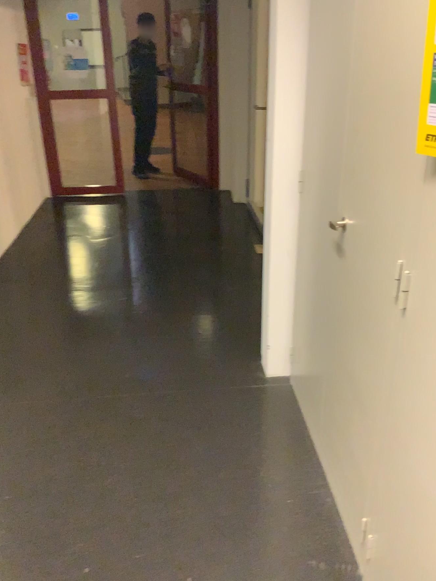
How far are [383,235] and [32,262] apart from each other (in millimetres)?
3239

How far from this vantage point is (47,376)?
8.35 feet

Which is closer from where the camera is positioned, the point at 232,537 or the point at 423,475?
the point at 423,475

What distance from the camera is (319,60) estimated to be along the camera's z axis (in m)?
1.67

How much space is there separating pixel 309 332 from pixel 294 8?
3.84 ft

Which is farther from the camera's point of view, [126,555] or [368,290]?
[126,555]

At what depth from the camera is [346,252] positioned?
1566 mm

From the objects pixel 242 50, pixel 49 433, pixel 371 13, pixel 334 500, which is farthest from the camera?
pixel 242 50

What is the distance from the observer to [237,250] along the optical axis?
13.7 ft

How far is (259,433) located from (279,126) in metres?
1.24

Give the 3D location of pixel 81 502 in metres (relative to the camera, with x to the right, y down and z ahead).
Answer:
(-0.48, 0.74, 1.84)

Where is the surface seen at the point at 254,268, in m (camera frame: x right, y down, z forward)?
(0.27, -0.17, 3.84)

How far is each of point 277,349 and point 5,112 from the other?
10.8 feet

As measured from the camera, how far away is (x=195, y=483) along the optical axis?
1.92 meters

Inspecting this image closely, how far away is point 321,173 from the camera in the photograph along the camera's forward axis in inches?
69.5

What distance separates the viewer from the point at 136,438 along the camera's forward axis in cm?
213

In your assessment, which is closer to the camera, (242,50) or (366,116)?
(366,116)

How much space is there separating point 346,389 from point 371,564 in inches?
19.2

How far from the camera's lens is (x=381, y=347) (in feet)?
4.31

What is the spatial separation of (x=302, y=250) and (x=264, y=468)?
82 cm

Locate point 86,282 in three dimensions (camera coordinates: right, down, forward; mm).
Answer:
(-906, -54, 3616)

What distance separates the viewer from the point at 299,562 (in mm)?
1628

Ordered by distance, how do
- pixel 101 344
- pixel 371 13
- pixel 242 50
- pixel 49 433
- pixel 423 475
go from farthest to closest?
pixel 242 50
pixel 101 344
pixel 49 433
pixel 371 13
pixel 423 475
